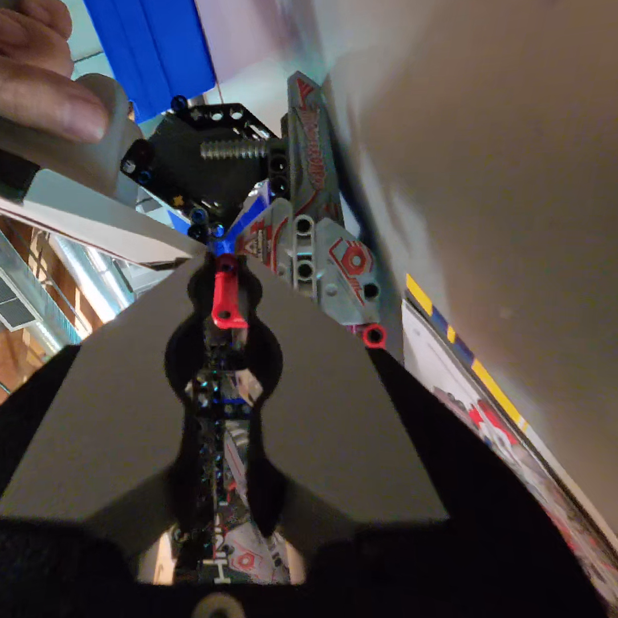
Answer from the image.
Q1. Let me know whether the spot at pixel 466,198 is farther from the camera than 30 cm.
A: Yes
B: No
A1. B

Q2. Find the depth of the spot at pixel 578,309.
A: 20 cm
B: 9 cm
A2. B

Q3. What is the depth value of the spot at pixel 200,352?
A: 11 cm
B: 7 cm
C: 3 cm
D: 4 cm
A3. A

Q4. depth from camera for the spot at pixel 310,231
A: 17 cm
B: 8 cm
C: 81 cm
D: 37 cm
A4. A

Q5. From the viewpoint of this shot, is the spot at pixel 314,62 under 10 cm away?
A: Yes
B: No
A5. B

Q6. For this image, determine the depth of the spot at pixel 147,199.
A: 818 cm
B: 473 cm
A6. B

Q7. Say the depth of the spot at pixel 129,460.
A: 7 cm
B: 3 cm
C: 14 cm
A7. A

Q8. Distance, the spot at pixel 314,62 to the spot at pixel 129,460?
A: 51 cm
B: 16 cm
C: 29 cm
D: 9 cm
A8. B

